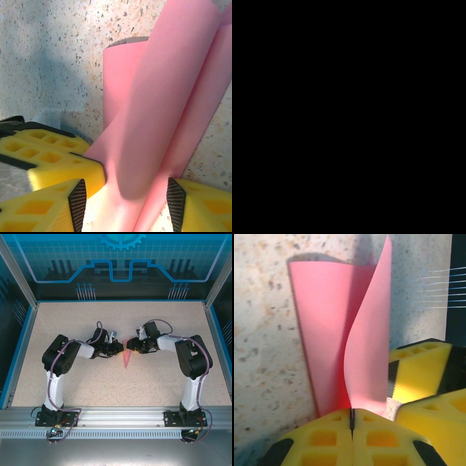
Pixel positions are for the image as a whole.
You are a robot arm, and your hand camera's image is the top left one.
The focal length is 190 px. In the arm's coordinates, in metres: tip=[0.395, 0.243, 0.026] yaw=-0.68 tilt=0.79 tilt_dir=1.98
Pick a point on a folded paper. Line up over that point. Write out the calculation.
Folded paper: at (162, 96)
Going straight down, the gripper lands at: (135, 183)
Gap right in the image ≈ 0.017 m
Gap up in the image ≈ 0.044 m
Image right, in the arm's axes = (cos(yaw), sin(yaw)) = (cos(-0.68), sin(-0.68)) = (0.778, -0.629)
Image up, in the arm's axes = (-sin(yaw), cos(yaw)) = (0.629, 0.778)
Move = gap right × image right + gap up × image up = 0.017 × (0.778, -0.629) + 0.044 × (0.629, 0.778) = (0.041, 0.024) m
Goal = tip + move = (0.395, 0.243) + (0.041, 0.024) = (0.436, 0.267) m
Length of the move = √(0.041² + 0.024²) = 0.048 m
Already lined up (within 0.02 m)? 0.048 ≥ 0.02, so no
